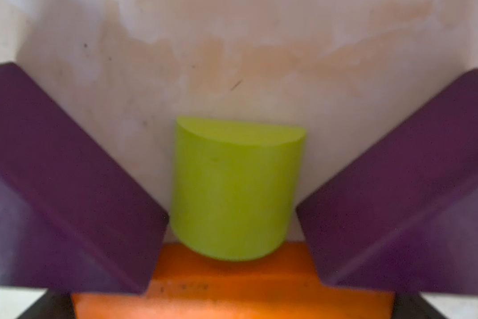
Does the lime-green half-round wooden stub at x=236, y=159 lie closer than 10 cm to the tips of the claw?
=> Yes
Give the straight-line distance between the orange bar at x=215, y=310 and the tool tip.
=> Roughly 0.013 m
